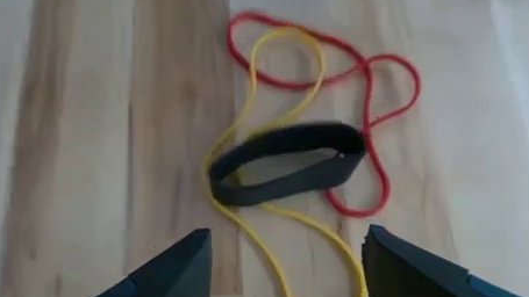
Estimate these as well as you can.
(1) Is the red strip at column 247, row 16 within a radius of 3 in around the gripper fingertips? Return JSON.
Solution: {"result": false}
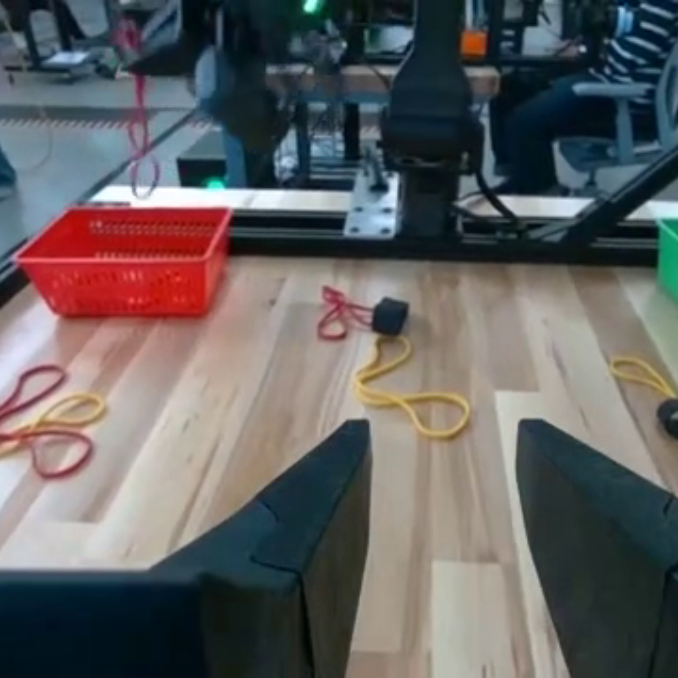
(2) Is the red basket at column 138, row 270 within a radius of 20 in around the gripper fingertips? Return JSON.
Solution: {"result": true}
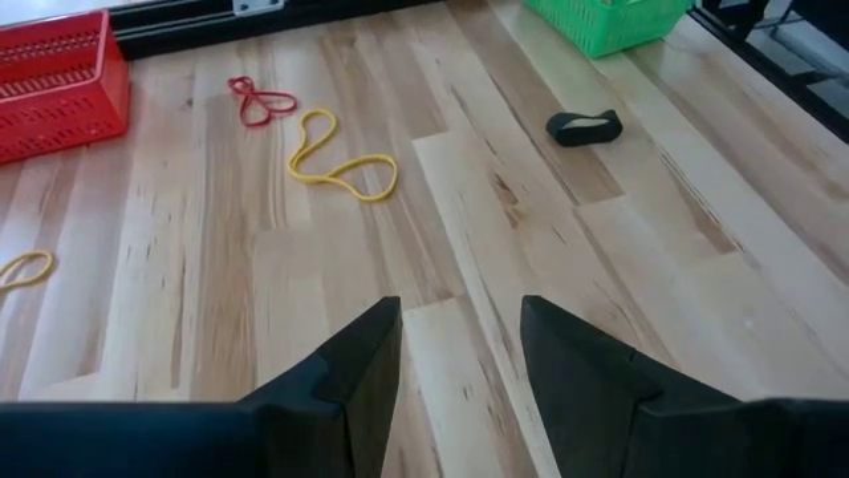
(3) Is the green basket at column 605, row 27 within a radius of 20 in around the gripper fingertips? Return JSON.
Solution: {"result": true}
